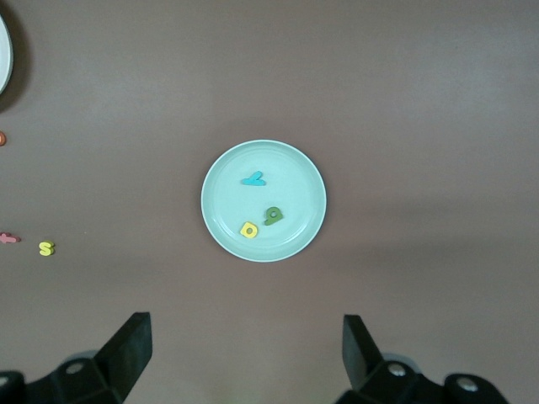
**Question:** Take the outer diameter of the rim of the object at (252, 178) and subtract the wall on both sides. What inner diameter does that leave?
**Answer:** 7.4 inches.

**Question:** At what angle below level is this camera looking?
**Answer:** 79°.

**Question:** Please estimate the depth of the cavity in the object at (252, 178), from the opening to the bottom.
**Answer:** 0.8 inches.

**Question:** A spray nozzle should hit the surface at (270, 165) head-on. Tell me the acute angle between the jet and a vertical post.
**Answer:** 4°.

